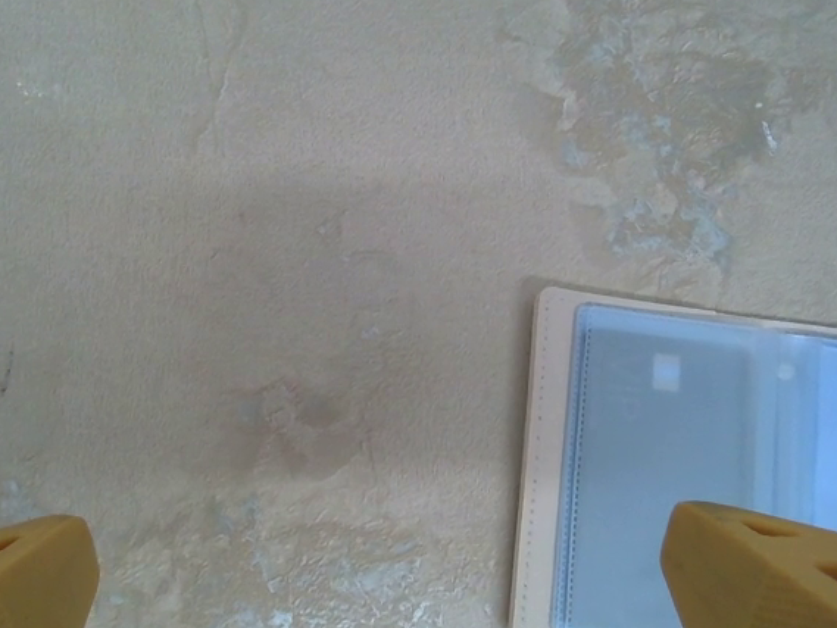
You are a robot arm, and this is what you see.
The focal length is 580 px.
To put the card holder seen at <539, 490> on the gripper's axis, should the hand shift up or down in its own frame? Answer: down
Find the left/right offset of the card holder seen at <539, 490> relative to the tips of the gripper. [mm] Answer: right: 50mm
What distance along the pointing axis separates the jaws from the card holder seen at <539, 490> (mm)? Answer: 63mm
